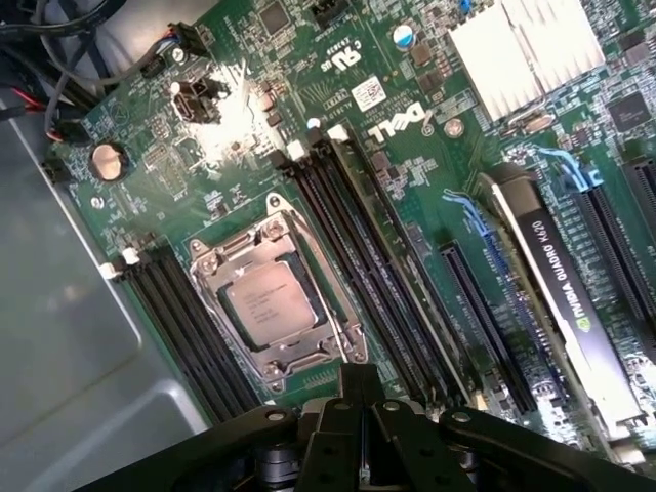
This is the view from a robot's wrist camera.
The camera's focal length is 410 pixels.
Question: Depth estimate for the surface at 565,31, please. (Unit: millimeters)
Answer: around 153 millimeters

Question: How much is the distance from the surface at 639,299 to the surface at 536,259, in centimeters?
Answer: around 9.5 centimeters

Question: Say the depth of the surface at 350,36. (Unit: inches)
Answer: around 7.2 inches

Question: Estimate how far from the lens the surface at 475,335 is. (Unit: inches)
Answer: around 7.9 inches

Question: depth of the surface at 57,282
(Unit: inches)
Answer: around 8.7 inches

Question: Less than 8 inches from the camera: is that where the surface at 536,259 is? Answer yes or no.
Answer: yes

